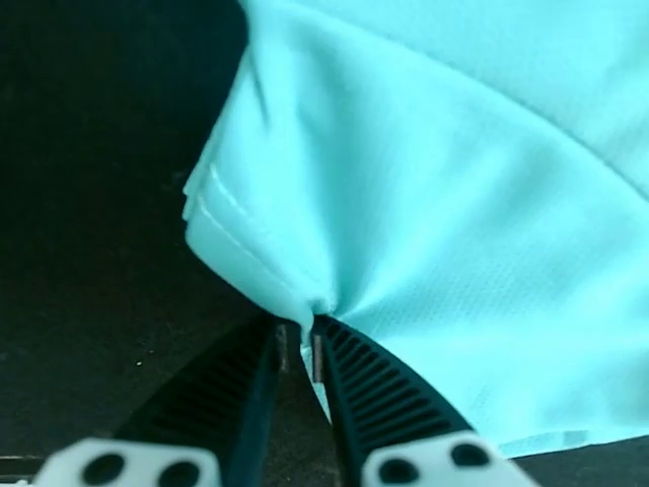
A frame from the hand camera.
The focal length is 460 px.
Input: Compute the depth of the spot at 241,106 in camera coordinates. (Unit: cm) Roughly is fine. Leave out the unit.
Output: 10
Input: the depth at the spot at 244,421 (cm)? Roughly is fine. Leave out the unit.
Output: 9
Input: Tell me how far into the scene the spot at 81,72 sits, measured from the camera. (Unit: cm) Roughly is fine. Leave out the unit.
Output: 10
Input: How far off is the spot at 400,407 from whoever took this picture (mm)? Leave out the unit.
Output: 88
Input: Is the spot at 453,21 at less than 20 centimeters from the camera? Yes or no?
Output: Yes.
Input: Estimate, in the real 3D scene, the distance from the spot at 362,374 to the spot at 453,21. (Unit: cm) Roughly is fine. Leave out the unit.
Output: 8
